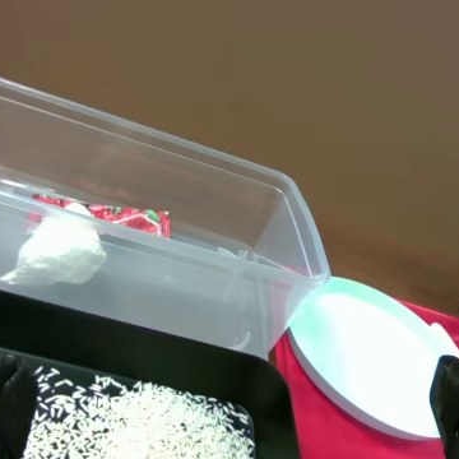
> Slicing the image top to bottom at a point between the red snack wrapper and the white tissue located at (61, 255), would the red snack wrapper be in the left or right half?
right
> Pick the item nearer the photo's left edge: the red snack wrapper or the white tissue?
the white tissue
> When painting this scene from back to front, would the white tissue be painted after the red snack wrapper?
yes
